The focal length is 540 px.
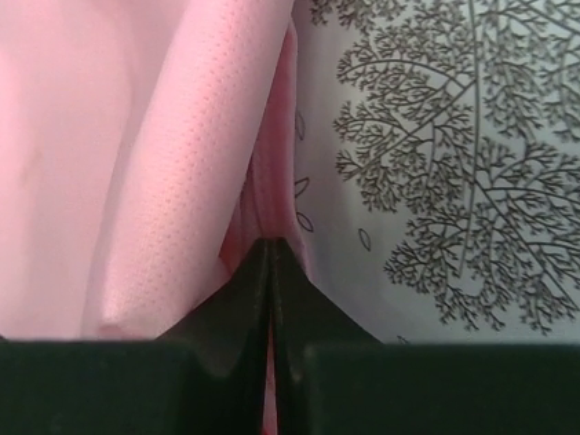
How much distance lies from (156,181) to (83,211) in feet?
0.391

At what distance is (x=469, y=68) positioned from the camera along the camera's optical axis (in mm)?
103

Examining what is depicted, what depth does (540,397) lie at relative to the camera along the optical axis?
0.107 feet

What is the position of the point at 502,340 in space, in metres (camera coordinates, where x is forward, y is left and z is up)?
(0.117, -0.045, -0.026)

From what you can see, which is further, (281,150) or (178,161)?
(281,150)

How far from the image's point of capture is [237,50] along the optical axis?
0.107m

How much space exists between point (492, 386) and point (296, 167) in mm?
111

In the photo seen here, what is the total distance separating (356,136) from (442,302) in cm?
4.2

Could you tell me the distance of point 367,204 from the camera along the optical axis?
5.10 inches

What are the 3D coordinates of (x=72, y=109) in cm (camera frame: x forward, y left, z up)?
(20.4, 8.4, 4.2)

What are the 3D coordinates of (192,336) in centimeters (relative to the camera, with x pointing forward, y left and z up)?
(8.3, 1.5, -1.8)

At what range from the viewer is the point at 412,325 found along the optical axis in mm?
131

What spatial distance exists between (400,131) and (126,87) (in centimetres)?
10.7

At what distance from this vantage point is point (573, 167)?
0.316 feet

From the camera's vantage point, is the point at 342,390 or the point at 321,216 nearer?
the point at 342,390

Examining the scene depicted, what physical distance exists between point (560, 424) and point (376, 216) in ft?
0.321

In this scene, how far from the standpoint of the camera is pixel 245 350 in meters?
0.077

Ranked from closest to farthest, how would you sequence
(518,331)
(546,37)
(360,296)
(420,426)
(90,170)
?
(420,426)
(546,37)
(518,331)
(360,296)
(90,170)

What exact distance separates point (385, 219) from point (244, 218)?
34 millimetres

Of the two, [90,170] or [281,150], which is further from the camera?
[90,170]

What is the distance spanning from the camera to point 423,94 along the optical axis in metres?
0.111

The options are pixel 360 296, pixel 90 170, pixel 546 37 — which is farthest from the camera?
pixel 90 170

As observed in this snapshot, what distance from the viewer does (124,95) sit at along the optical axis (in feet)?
0.606
